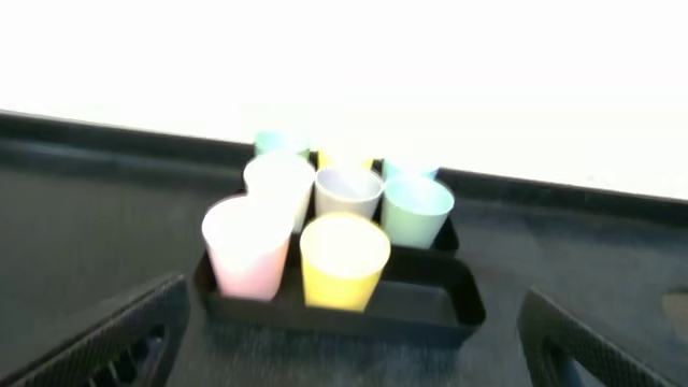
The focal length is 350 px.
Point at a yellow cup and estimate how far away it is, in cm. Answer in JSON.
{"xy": [344, 261], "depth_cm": 33.8}
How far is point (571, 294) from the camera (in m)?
0.397
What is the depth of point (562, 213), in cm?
52.4
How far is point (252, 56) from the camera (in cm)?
44.7
